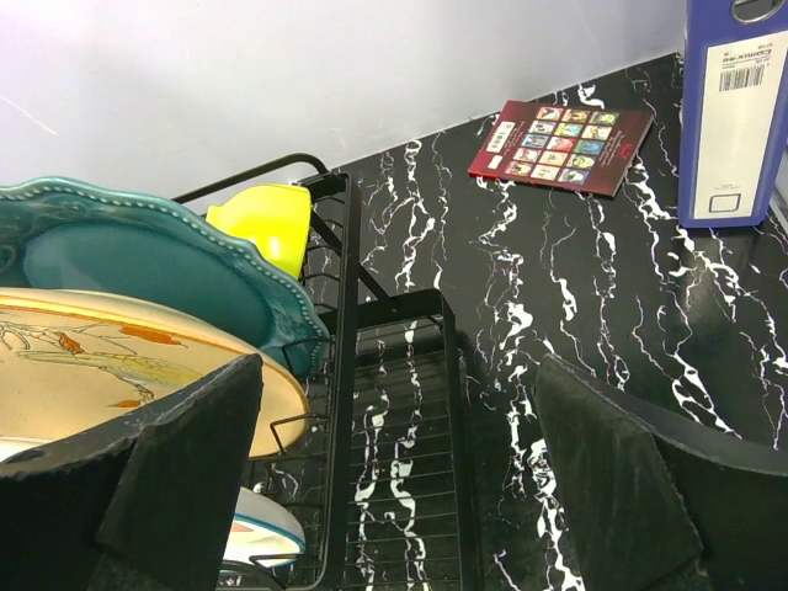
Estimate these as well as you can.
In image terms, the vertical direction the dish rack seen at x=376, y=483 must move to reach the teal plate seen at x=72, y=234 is up.
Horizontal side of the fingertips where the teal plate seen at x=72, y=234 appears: left
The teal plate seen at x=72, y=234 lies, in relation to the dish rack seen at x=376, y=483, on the left side of it in the image.
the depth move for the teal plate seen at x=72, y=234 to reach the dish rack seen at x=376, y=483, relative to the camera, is farther
